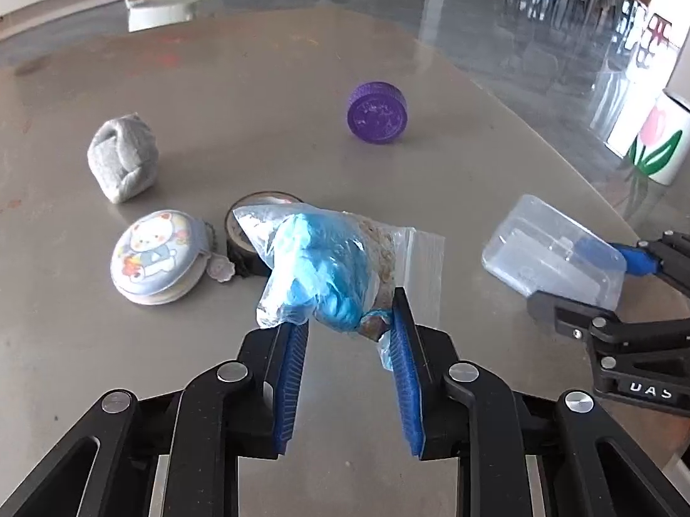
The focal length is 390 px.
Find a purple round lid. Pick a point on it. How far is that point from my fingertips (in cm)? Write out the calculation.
Where the fingertips would meet: at (343, 309), depth: about 13.1 cm
Purple round lid: at (378, 114), depth: about 28.2 cm
Ahead = object depth - fingertip depth = 28.2 - 13.1 = 15.1 cm
Right of the fingertips: about 2.6 cm
Down from the fingertips: about -10.5 cm
Straight-line distance = sqrt(ahead^2 + right^2 + down^2) = sqrt(15.1^2 + 2.6^2 + (-10.5)^2) = 18.6 cm
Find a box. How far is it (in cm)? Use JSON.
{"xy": [549, 251], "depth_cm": 20.2}
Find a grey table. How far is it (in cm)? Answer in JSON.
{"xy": [29, 354], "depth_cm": 14.4}
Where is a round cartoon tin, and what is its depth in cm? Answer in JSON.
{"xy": [158, 257], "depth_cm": 18.5}
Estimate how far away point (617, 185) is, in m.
1.038
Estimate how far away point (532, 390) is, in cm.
16.5
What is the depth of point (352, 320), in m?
0.101
